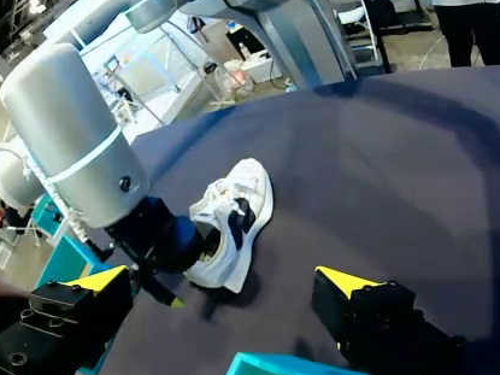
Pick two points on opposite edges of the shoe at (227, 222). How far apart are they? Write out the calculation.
Actual span ~ 13.2 cm
Edges: (190, 207), (256, 235)
Span in pixels = sqrt((256 - 190)**2 + (235 - 207)**2) = 72 px
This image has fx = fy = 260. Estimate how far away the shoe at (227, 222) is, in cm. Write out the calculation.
Distance = focal length * actual span / span in pixels = 260 * 13.2 / 72 = 47.7 cm
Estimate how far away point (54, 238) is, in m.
1.379
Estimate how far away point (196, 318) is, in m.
0.428
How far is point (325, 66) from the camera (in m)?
0.904
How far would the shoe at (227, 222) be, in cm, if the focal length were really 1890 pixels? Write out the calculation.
Distance = focal length * actual span / span in pixels = 1890 * 13.2 / 72 = 346.5 cm
